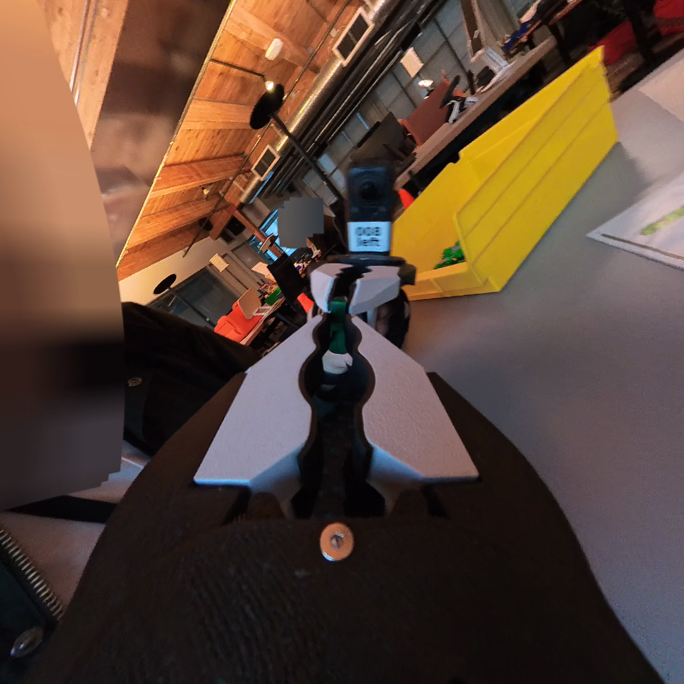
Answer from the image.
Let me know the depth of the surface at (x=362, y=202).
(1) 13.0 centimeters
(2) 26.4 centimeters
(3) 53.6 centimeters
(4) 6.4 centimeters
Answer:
2
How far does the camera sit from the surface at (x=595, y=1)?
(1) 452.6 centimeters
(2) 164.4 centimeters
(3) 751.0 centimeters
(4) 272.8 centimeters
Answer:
4
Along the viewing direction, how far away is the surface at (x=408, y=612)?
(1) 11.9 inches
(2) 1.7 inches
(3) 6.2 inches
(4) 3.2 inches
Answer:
2
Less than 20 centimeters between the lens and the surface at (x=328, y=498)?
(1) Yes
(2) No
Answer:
2
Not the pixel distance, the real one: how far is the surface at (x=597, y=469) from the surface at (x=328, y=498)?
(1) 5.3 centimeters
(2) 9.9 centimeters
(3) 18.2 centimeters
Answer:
3
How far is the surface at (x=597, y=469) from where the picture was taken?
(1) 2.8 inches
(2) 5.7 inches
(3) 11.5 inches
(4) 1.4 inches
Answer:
2
